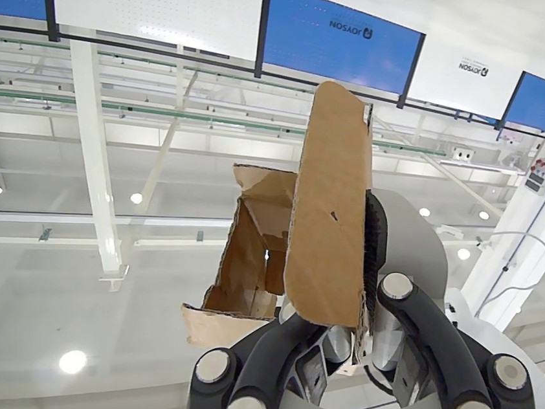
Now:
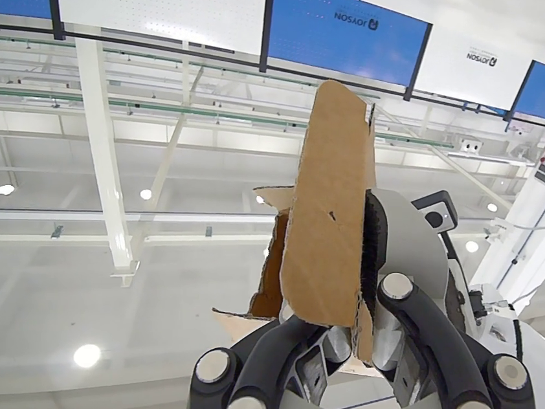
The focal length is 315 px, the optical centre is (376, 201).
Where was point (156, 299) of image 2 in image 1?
[144, 304]
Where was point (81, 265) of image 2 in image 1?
[68, 269]
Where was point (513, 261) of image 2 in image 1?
[504, 268]
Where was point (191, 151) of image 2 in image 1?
[184, 155]
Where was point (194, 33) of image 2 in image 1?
[190, 37]
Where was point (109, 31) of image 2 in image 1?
[104, 34]
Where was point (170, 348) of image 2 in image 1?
[157, 355]
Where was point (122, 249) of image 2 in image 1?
[111, 253]
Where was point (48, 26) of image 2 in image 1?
[43, 27]
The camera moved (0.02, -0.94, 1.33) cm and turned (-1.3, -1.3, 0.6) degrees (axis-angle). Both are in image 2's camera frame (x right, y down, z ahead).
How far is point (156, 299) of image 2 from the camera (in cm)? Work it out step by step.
In image 1: (144, 304)
Lens distortion: small
Without the rotation = (144, 304) rotated by (1.3, 1.3, -0.6) degrees = (157, 297)
Parallax in y = 297 − 299 = -2 px, too small to triangulate
Estimated depth ≈ 337.6 cm
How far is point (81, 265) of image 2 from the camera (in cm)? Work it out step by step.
In image 1: (68, 269)
Lens distortion: too large to triangulate
Estimated depth ≈ 335.8 cm
